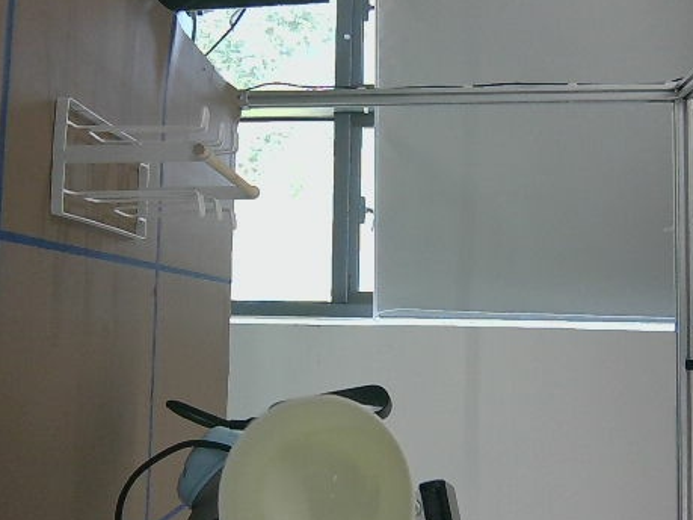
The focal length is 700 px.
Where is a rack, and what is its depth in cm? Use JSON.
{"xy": [91, 154], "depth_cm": 77.4}
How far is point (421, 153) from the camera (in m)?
2.65
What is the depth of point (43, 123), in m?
0.75
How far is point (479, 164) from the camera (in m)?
2.62
